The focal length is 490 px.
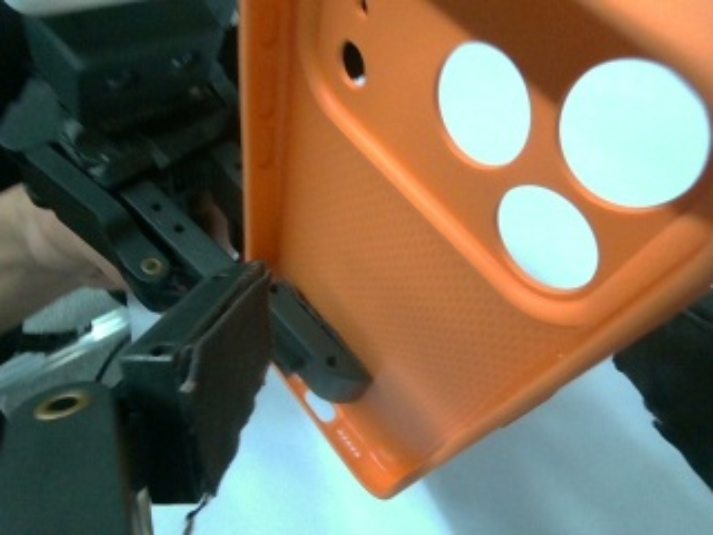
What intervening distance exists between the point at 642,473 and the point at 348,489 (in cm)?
12.3

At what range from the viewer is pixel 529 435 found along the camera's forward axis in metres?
0.207

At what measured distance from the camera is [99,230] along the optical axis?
0.144 metres

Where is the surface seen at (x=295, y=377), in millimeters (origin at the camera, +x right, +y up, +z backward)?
(-21, -38, -168)

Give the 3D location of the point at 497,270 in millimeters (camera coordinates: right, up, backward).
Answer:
(24, -1, -80)

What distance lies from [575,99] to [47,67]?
0.350 m

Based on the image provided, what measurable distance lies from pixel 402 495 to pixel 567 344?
0.160 meters

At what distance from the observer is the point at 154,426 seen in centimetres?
6.9

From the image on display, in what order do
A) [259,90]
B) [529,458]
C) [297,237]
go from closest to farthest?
[259,90]
[297,237]
[529,458]

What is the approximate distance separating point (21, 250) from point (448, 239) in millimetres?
201

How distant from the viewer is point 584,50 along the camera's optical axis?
56 millimetres

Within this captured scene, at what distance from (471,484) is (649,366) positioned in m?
0.140

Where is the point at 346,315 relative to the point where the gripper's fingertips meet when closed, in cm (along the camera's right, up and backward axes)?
(-2.0, -0.6, -1.6)

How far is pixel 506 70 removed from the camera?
42.1 cm

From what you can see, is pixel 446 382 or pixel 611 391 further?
pixel 611 391

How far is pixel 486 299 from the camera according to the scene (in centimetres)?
8.4

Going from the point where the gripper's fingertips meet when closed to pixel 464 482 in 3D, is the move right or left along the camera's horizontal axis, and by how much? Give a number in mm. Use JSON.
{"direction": "right", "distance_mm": 28}

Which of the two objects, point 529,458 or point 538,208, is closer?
point 529,458

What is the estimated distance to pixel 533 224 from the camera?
0.950ft

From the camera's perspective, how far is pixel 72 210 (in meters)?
0.150

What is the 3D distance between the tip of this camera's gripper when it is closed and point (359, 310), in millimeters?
20

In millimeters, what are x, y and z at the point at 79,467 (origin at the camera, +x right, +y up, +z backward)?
(-31, -23, -57)

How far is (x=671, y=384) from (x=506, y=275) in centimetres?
3.5

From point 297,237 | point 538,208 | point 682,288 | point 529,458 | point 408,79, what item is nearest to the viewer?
point 682,288

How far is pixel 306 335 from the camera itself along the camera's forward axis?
0.134 meters

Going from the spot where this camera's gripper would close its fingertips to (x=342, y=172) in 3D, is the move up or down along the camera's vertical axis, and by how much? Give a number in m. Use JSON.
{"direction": "up", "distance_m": 0.026}

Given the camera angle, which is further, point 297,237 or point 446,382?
point 297,237
